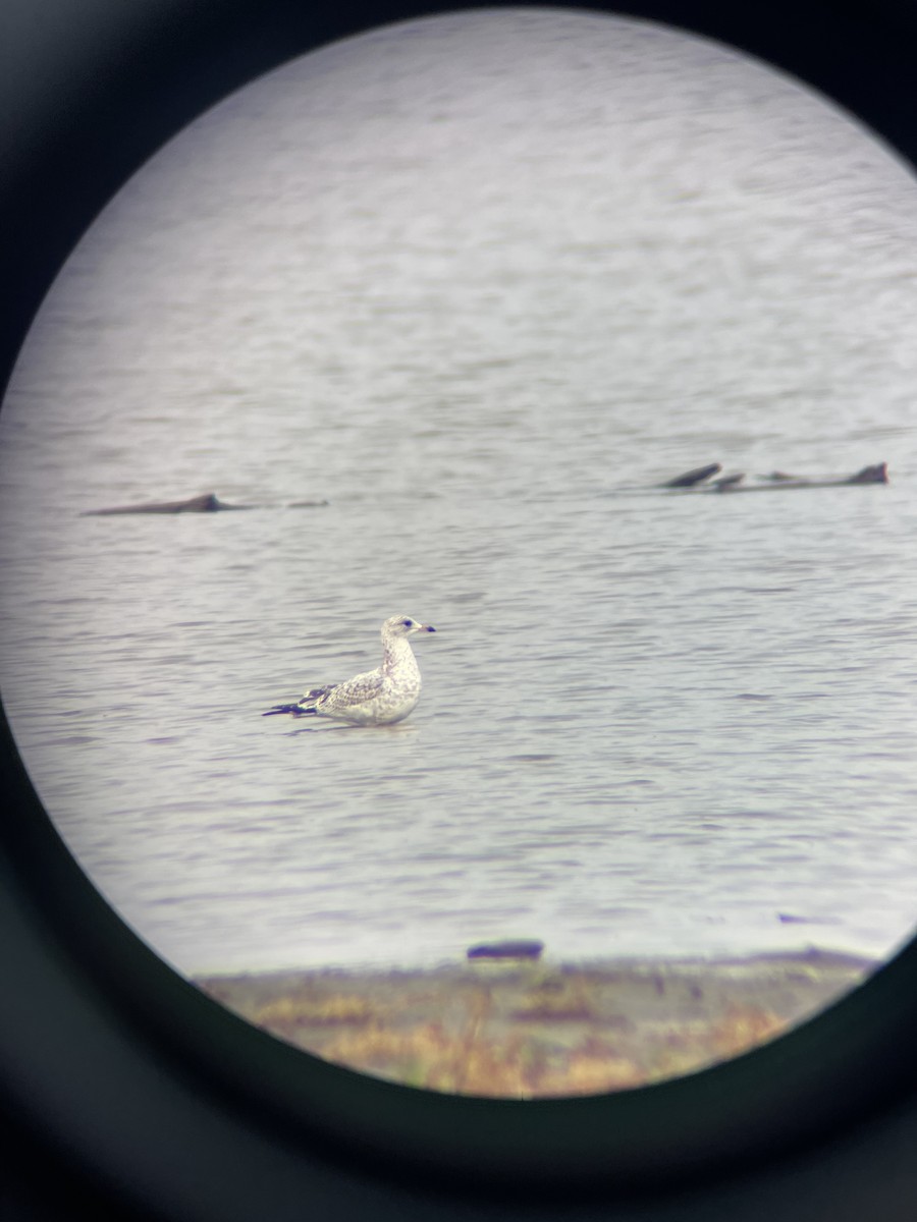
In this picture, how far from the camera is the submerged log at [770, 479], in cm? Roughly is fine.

Roughly 331 cm.

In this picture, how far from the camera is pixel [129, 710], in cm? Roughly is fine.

Roughly 331 cm.

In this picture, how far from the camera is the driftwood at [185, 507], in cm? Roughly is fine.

Roughly 332 cm.

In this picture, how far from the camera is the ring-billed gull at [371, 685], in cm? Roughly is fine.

Roughly 328 cm.

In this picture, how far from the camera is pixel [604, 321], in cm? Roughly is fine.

Roughly 331 cm.

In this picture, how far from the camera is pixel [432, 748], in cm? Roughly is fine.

Roughly 333 cm.

